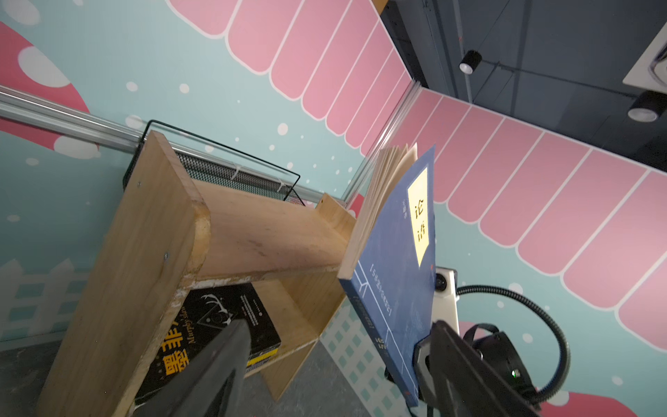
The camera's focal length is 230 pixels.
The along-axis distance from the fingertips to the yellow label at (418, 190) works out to 11.4cm.
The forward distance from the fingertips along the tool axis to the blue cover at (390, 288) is 5.6cm.
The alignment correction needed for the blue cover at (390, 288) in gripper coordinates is 3.7cm to the right and 3.3cm down.
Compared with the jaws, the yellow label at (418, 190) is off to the right.
